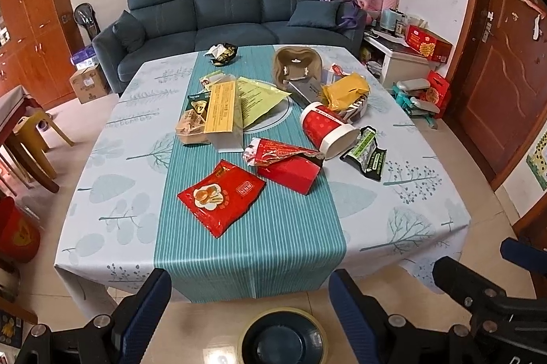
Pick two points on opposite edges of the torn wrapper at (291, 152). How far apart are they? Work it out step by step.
Real size ≈ 11.4 cm
Edges: (244, 152), (320, 152)
Size in the image = 320 − 244 = 76 px
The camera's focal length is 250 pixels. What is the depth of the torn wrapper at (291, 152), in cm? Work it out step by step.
Distance from the camera = focal length × real size / size in the image = 250 × 11.4 / 76 = 37.5 cm
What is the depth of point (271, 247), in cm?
32.5
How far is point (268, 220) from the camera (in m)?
0.350
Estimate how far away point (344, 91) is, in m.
0.437
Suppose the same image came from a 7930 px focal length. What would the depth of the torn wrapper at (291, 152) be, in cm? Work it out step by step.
Distance from the camera = focal length × real size / size in the image = 7930 × 11.4 / 76 = 1189.5 cm
